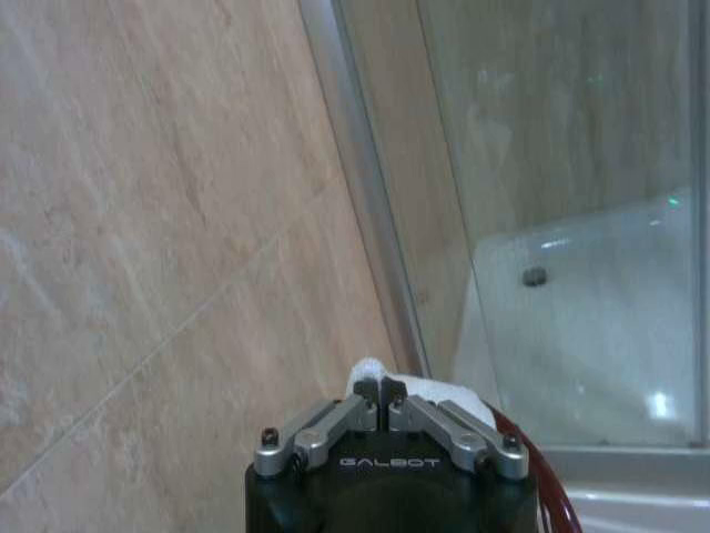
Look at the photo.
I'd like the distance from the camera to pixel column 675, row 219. 36.9 centimetres
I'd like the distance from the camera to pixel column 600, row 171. 37.9 centimetres
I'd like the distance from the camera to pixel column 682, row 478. 45.0 centimetres
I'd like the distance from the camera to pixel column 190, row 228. 24.5 centimetres
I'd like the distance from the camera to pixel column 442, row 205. 44.9 centimetres
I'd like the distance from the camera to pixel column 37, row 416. 16.6 centimetres
